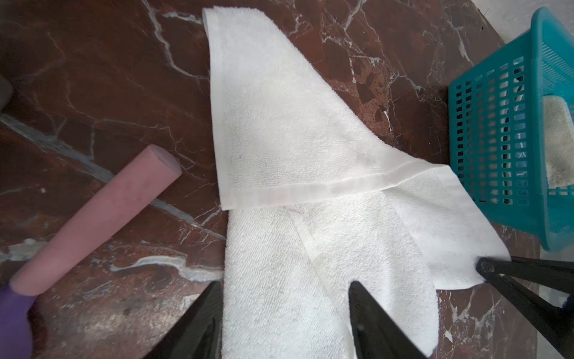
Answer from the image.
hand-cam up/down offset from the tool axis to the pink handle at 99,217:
Up 16 millimetres
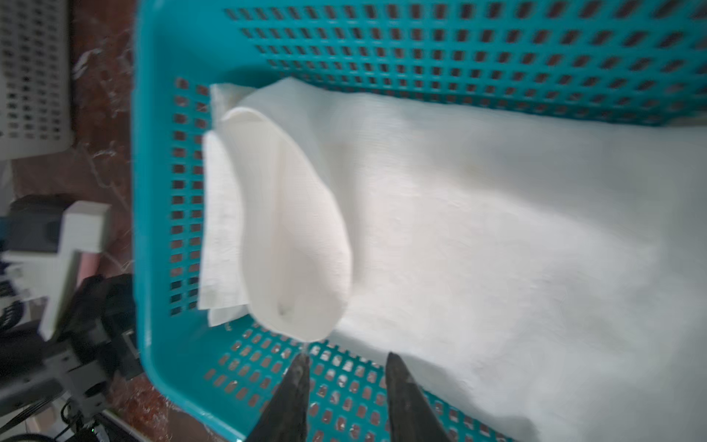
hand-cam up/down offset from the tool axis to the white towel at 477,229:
Up 15 millimetres
